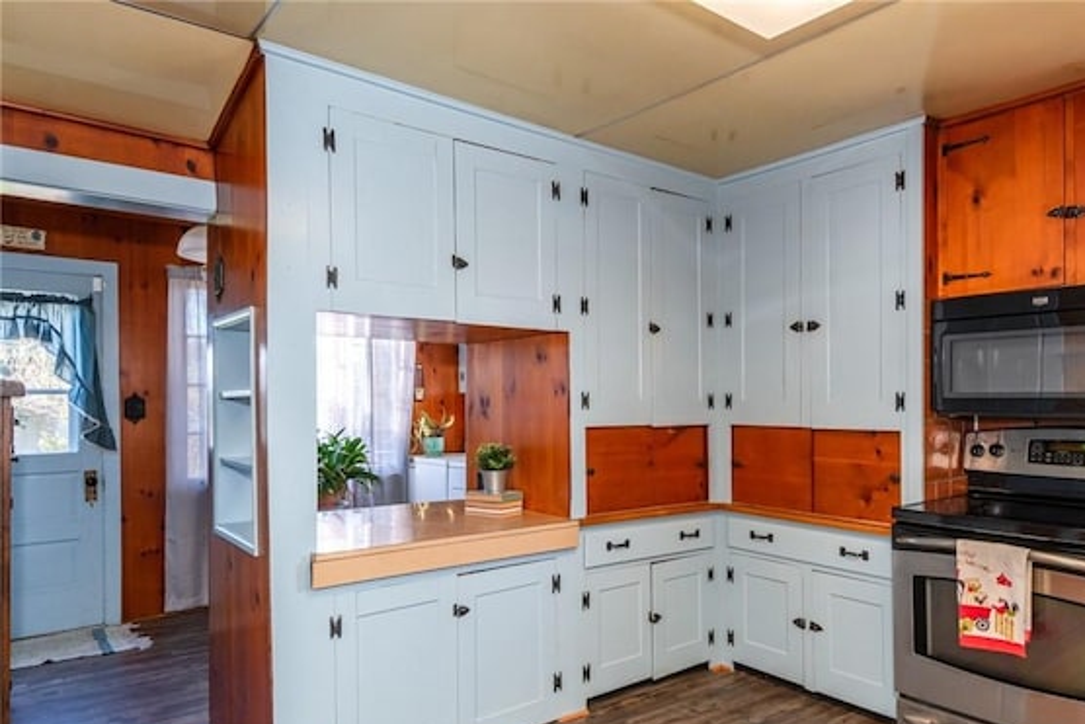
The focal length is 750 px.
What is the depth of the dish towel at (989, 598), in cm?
247.7
